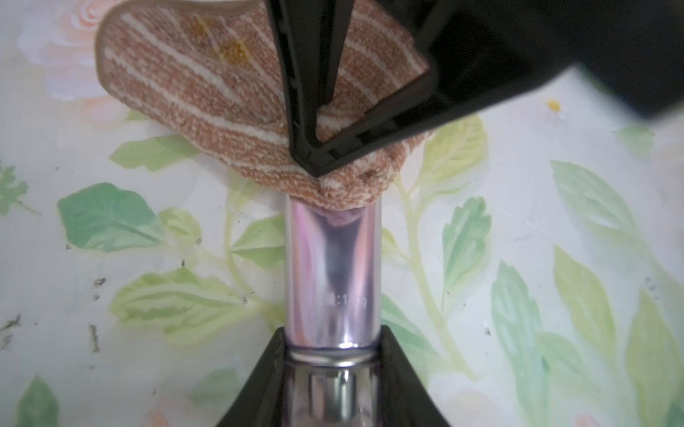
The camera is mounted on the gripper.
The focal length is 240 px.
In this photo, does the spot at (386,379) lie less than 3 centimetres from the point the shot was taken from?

No.

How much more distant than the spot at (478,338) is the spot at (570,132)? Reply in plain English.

I'd say 3.0 centimetres.

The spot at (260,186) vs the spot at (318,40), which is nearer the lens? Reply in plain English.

The spot at (318,40), it seems.

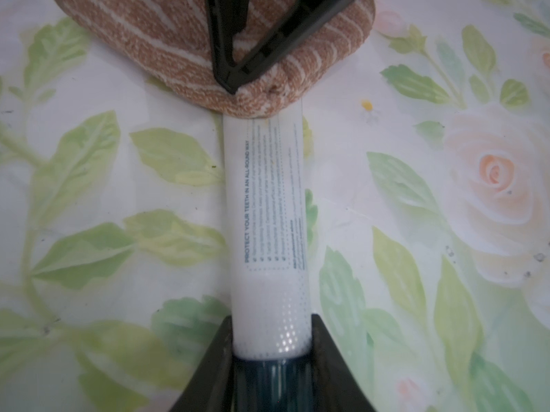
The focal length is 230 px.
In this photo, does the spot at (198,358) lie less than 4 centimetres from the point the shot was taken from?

No.

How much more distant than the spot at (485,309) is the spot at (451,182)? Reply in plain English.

I'd say 2.1 centimetres.

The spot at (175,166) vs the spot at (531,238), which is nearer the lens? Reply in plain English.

The spot at (175,166), it seems.

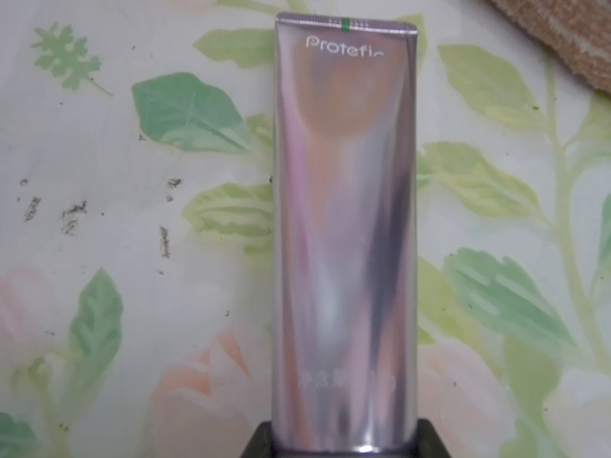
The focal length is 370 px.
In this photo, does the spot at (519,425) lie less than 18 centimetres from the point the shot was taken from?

Yes.

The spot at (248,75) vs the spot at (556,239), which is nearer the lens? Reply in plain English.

The spot at (556,239), it seems.

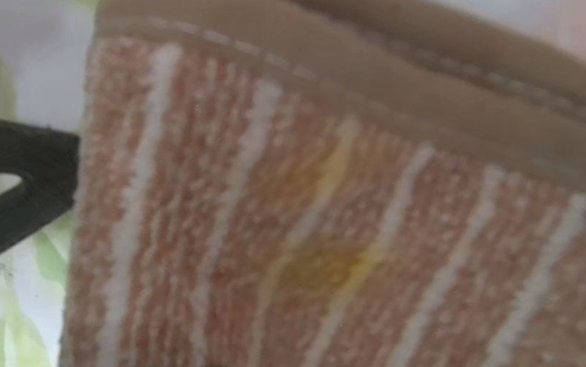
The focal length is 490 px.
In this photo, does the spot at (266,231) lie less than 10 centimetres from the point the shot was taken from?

Yes.

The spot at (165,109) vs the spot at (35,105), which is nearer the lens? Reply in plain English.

The spot at (165,109), it seems.

